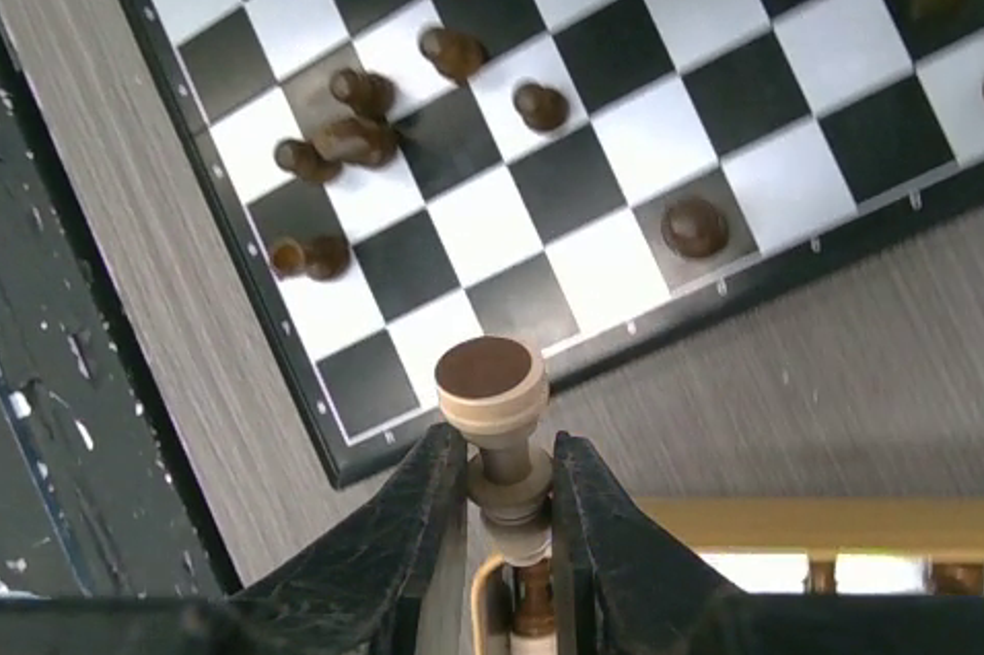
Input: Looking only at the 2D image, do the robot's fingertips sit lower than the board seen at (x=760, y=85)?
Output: Yes
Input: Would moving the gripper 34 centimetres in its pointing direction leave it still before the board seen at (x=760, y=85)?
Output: No
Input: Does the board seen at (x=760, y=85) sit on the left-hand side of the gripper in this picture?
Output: No
